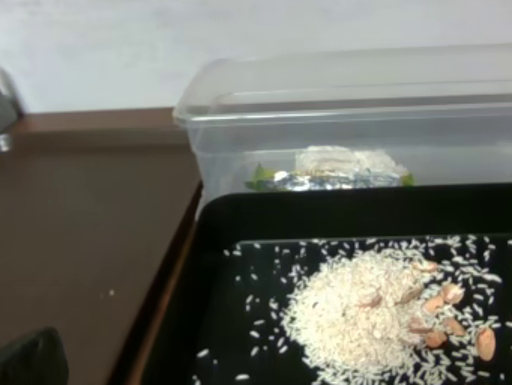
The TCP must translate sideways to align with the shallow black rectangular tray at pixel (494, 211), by 145 millimetres right.
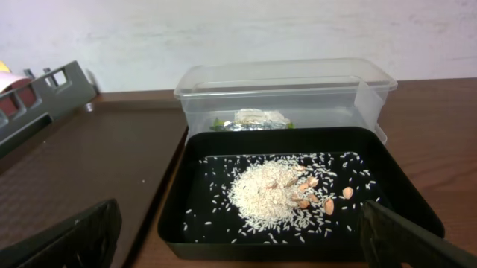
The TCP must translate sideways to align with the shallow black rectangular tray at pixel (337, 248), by 91 millimetres right.
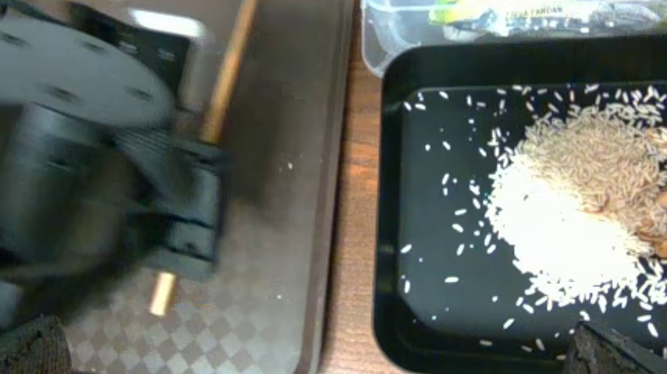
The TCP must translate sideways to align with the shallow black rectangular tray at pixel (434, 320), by 72 millimetres right.
